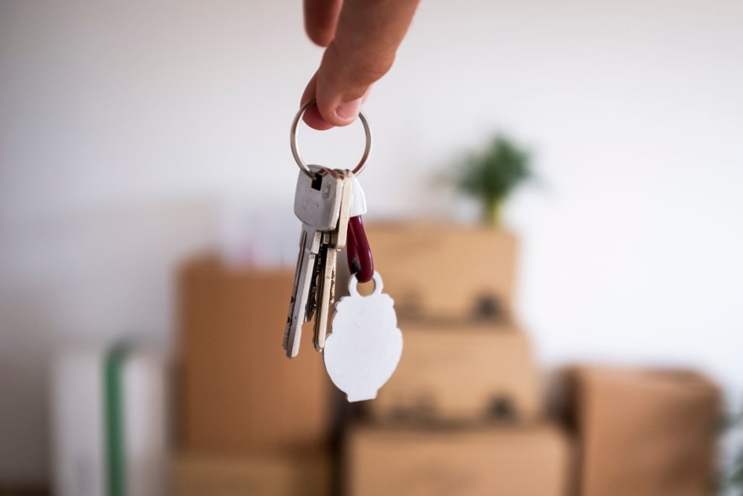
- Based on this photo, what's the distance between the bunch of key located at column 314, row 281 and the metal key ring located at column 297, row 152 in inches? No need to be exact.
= 2
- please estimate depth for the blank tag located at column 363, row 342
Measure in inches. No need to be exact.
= 10
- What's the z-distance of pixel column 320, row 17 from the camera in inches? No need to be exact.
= 8
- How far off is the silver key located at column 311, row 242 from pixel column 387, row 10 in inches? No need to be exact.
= 4
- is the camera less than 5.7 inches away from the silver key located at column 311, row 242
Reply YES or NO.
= NO
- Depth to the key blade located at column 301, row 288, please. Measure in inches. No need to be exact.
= 10
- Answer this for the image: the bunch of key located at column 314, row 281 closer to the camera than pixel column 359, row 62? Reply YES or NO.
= NO
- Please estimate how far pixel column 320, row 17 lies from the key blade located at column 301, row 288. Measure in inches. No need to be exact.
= 4
